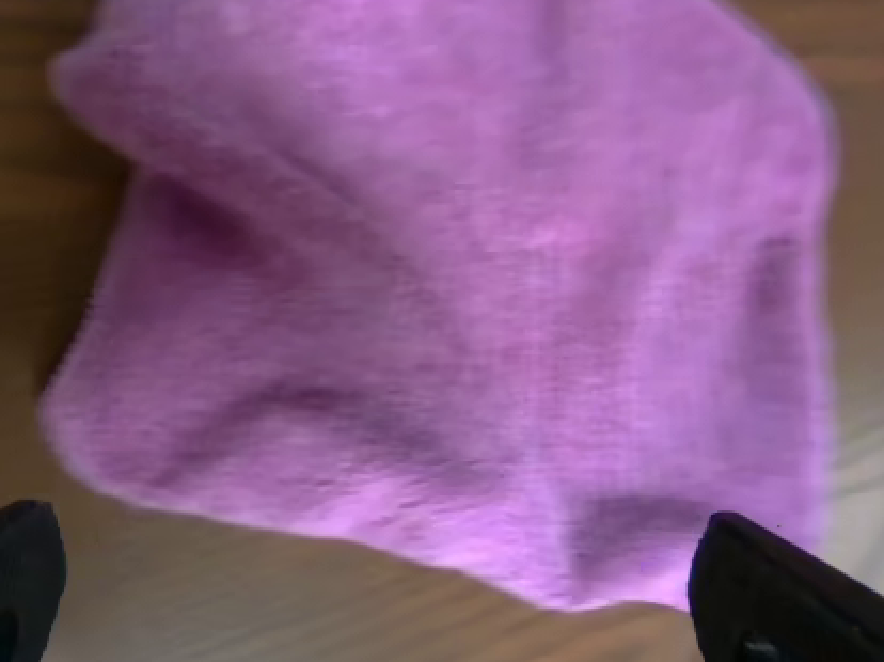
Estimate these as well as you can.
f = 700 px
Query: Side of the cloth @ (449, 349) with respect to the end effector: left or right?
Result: right
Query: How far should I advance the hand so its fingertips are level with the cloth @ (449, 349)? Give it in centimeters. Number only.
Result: 11.7
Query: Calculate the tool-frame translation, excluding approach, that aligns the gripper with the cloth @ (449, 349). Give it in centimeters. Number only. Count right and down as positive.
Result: [2.4, 3.8]
